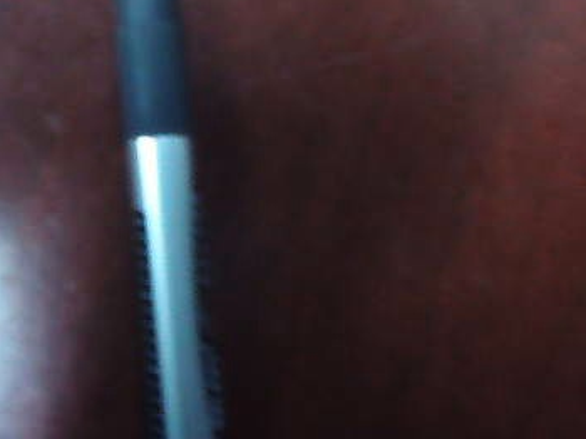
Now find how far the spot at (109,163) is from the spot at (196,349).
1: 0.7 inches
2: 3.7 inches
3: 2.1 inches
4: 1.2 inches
4: 1.2 inches
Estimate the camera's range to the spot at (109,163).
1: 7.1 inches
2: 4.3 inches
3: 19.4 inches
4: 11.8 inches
2: 4.3 inches
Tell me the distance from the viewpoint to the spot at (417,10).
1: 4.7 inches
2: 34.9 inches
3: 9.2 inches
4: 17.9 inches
1: 4.7 inches
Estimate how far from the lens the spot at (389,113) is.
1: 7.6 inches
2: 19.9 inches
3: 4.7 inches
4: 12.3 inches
3: 4.7 inches
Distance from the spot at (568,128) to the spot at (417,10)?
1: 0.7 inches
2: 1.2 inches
2: 1.2 inches
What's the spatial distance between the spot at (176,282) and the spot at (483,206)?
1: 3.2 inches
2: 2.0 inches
2: 2.0 inches
